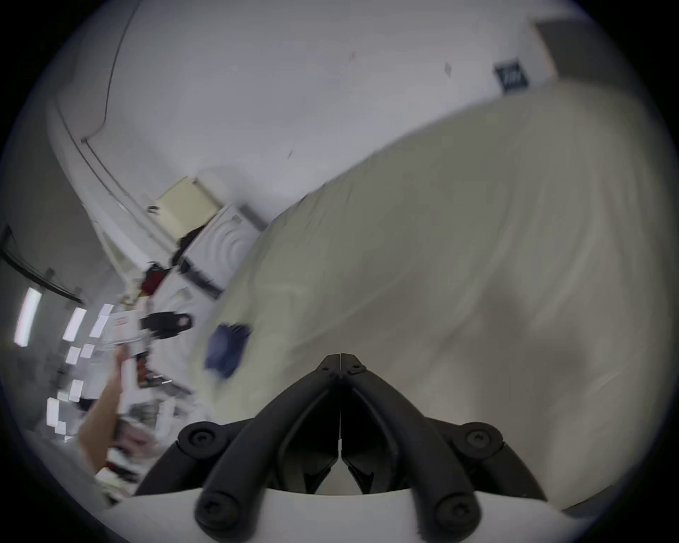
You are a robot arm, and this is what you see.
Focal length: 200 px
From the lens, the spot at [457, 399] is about 15 centimeters away.
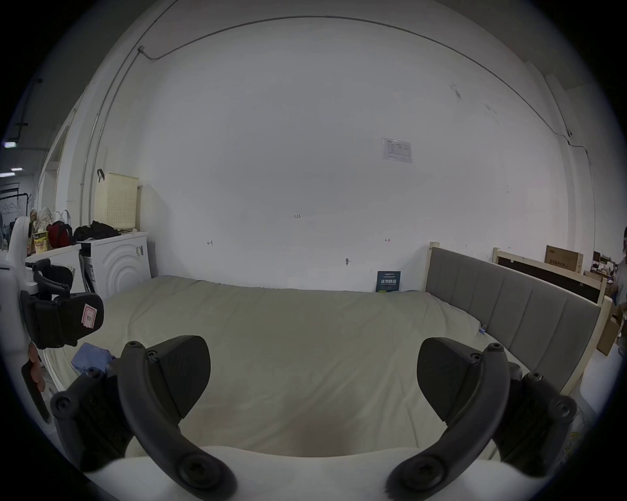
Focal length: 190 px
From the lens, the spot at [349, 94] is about 103 centimeters away.
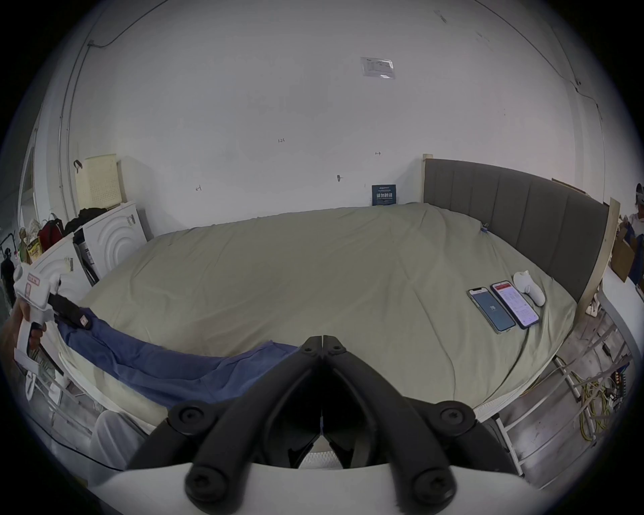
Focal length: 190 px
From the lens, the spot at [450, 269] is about 46 centimeters away.
